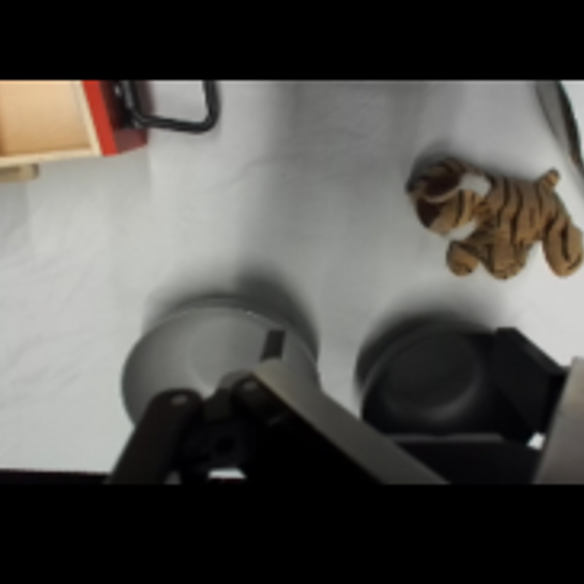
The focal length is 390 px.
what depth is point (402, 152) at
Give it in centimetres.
32.8 cm
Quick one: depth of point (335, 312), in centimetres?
38.7 cm
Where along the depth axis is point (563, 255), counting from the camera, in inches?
12.3 in
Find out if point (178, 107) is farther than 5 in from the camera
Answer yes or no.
Yes
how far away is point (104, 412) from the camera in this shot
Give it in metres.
0.430 m
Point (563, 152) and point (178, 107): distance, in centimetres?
33.0 cm
